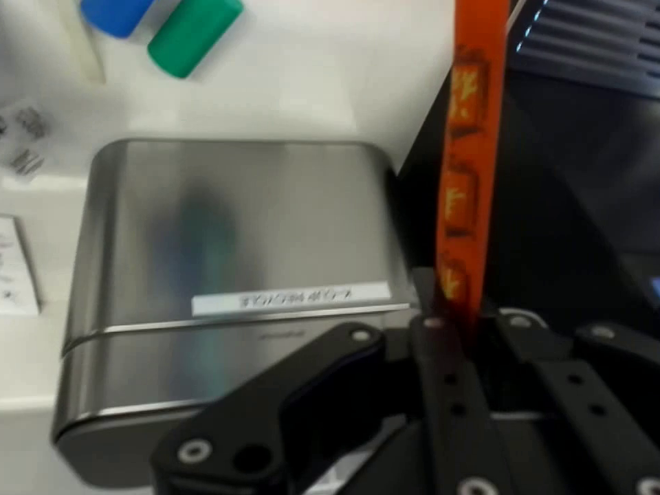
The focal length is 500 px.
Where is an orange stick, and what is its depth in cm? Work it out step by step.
Pixel: (474, 150)
Opposite edges: (442, 163), (495, 167)
Span in pixels = sqrt((495 - 442)**2 + (167 - 163)**2) = 53 px
Real span ~ 1.4 cm
Depth = focal length * real span / span in pixels = 500 * 1.4 / 53 = 13.2 cm
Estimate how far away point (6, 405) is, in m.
0.427
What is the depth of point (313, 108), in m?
0.382
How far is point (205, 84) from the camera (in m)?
0.351
